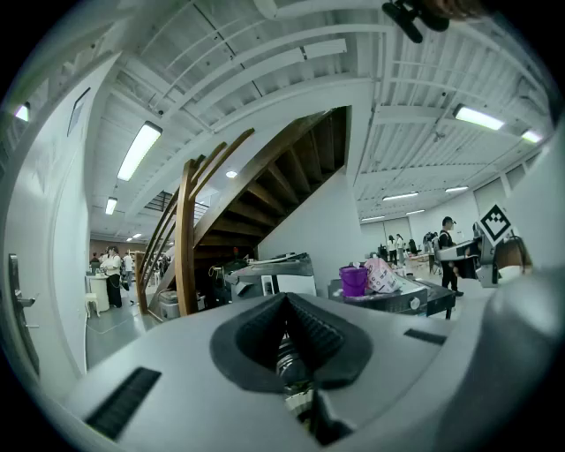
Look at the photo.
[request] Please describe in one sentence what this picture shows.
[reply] The picture is a fisheye view of a large indoor workspace with a staircase, a white ceiling with bright lights, a purple bucket among items on a dark surface, and several people in the background.
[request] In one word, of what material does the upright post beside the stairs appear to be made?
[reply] Wood
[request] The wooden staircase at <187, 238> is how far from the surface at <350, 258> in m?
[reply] 2.19
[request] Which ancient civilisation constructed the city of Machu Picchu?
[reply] The Inca civilisation
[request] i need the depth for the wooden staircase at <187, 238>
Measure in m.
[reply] 1.23
